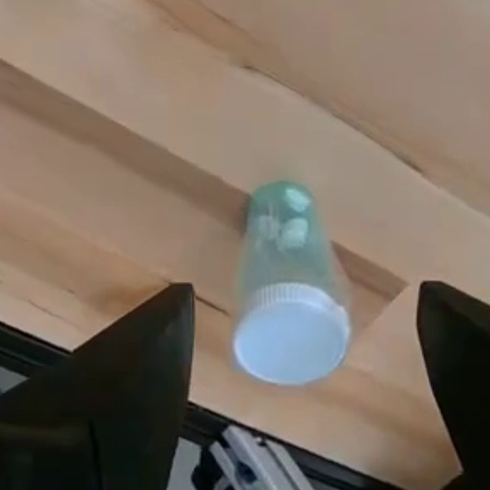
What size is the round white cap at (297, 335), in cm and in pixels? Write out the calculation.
True span ≈ 2.3 cm
Endpoints: (239, 322), (345, 346)
Span in the image = √((345 - 239)² + (346 - 322)²) = 109 px
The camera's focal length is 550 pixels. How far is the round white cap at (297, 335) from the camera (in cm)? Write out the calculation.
Depth = focal length · true span / span in the image = 550 · 2.3 / 109 = 11.6 cm
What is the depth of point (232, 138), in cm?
15.8
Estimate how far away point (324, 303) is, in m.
0.116
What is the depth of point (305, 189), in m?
0.166
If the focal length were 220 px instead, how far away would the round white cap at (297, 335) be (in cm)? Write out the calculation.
Depth = focal length · true span / span in the image = 220 · 2.3 / 109 = 4.6 cm
